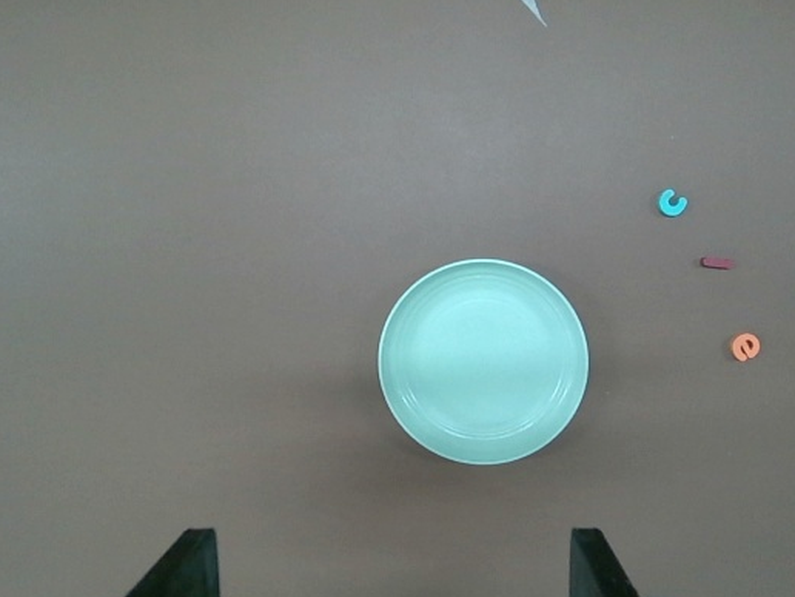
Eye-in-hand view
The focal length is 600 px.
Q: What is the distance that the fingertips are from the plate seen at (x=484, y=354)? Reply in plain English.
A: Looks like 42.0 cm.
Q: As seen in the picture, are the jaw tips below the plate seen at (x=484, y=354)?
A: Yes.
